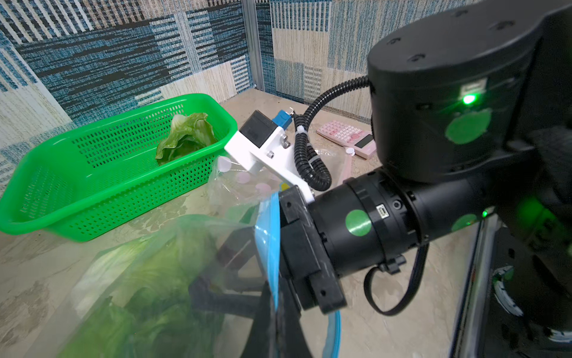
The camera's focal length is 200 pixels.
what's the real distance the spot at (x=462, y=20) to the spot at (x=132, y=31)
(Unit: inches) Just the number.
25.1
what's the real distance the spot at (x=107, y=44) to the spot at (x=89, y=198)
(Unit: inches) Just the number.
14.8
what's the real distance the spot at (x=183, y=193) to the spot at (x=448, y=40)
(Unit: inches) Just the number.
16.7
What's the camera depth reading for the spot at (x=89, y=198), in inches? Just the number.
11.1
distance from camera to the spot at (x=132, y=31), in inches? Just the number.
18.9
Estimate depth: the spot at (x=462, y=20). (Unit: inches) Just the number.
3.3
